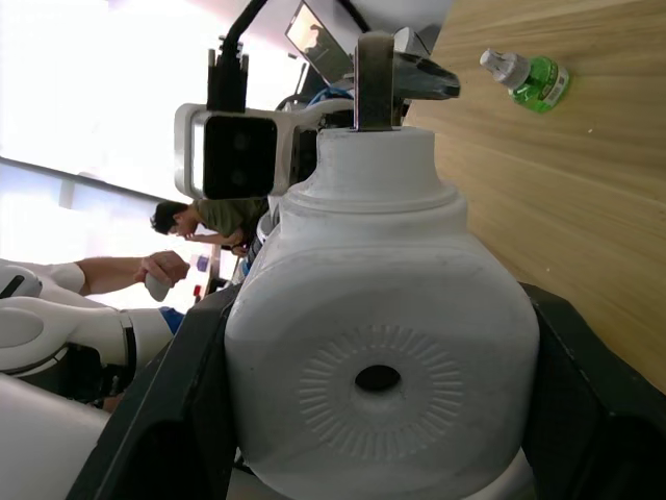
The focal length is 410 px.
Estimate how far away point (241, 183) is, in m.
0.20
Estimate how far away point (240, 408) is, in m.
0.07
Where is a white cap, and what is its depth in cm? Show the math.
Position in the image: (510, 68)
Endpoints: (481, 55), (527, 78)
Span in the image = sqrt((527 - 481)^2 + (78 - 55)^2) = 51 px
Physical span ≈ 4.5 cm
Depth = focal length * physical span / span in the image = 410 * 4.5 / 51 = 36.2 cm
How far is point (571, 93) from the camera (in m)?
0.36
